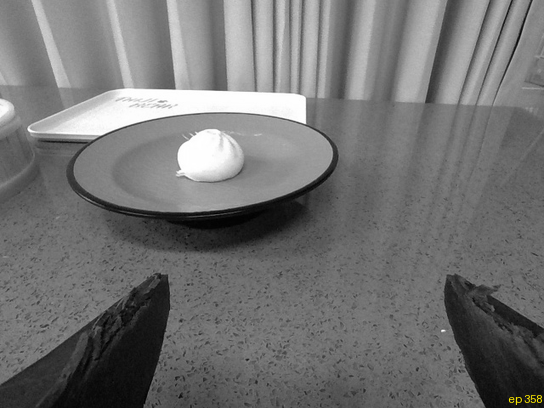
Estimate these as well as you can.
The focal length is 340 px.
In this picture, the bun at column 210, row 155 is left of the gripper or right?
left
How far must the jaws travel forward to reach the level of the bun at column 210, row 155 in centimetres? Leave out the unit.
19.2
